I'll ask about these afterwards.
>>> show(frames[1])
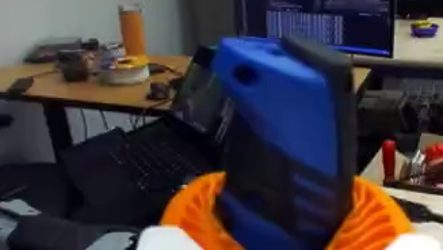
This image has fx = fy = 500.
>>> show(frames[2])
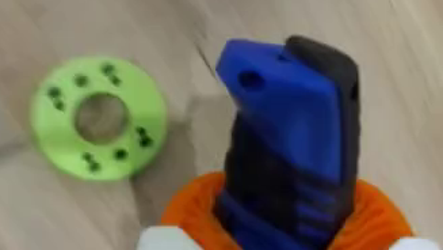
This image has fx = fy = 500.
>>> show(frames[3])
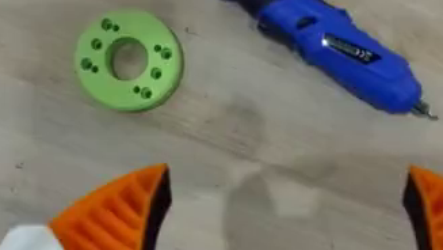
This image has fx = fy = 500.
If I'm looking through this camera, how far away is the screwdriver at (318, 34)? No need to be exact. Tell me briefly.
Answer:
Depth: 0.4 m.
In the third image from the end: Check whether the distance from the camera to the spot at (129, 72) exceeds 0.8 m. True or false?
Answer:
true
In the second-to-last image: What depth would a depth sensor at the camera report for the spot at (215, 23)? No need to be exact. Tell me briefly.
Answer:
That's 0.4 m.
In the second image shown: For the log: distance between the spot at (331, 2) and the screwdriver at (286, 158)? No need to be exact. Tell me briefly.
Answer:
approx 0.3 m
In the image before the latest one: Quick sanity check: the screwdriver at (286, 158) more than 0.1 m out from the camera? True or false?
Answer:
true
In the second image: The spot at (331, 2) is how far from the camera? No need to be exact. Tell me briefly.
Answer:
About 0.4 m.
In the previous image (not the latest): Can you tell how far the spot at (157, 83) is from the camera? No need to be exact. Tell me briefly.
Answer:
That's 0.4 m.
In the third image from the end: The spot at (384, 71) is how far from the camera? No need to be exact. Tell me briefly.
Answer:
Maybe 2.0 m.
